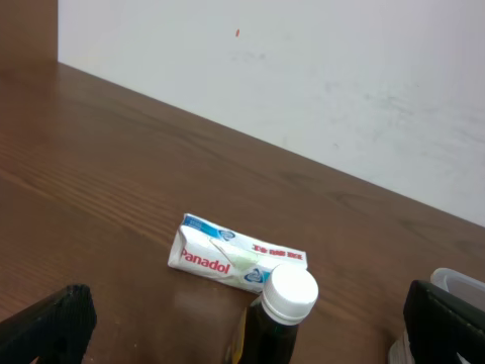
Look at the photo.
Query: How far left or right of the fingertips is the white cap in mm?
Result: right: 28 mm
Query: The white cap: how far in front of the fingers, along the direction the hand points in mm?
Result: ~66 mm
